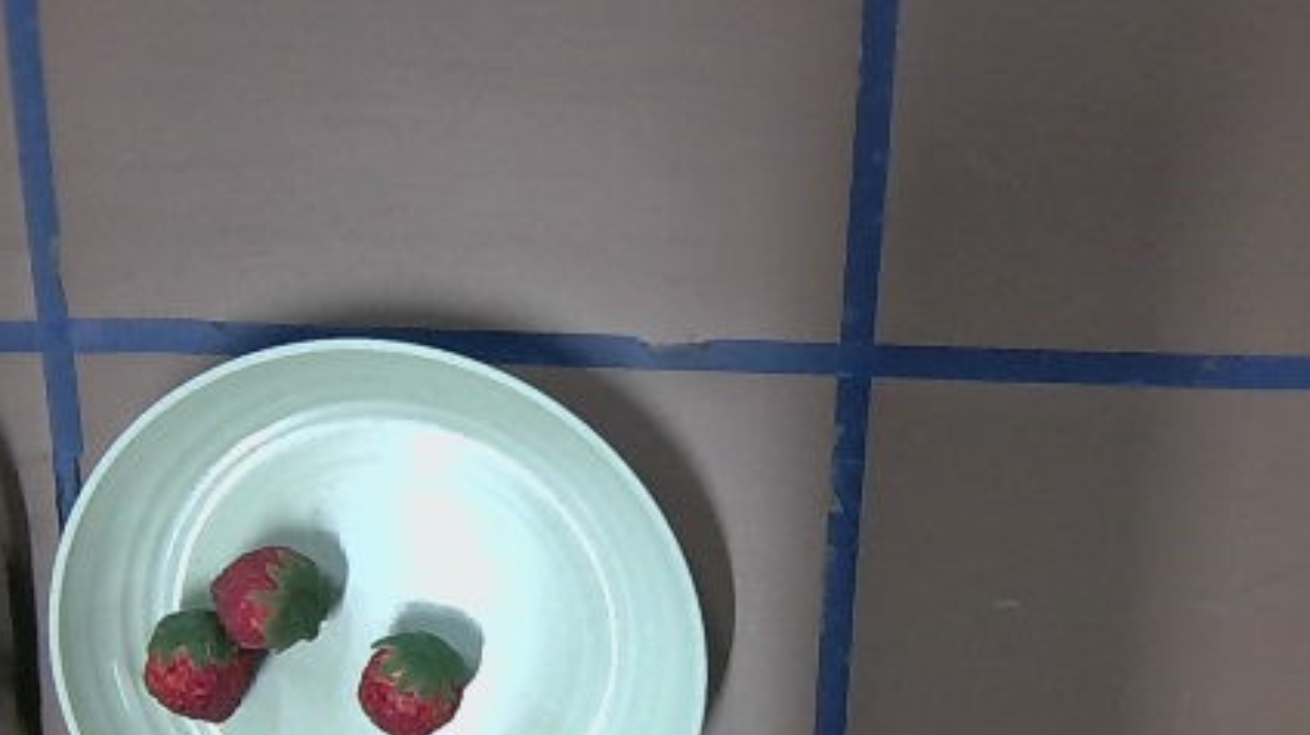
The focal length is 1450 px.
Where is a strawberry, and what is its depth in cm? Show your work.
Position in the image: (418, 674)
Edges: (365, 667), (456, 706)
Span in the image = √((456 − 365)² + (706 − 667)²) = 99 px
Physical span ≈ 2.9 cm
Depth = focal length × physical span ÷ span in the image = 1450 × 2.9 ÷ 99 = 42.5 cm
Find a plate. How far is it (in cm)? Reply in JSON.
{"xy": [471, 517], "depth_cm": 43.0}
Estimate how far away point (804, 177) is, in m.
0.402
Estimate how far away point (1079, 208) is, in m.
0.400
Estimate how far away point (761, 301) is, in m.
0.413
